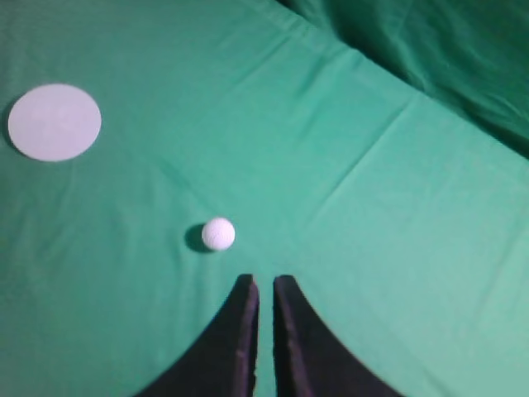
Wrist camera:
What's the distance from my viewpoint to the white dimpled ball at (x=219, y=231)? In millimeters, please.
About 483 mm.
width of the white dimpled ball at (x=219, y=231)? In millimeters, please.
About 40 mm.
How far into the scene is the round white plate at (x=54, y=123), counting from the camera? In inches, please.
About 22.4 in.
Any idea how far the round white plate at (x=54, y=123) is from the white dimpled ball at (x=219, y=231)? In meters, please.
About 0.291 m.
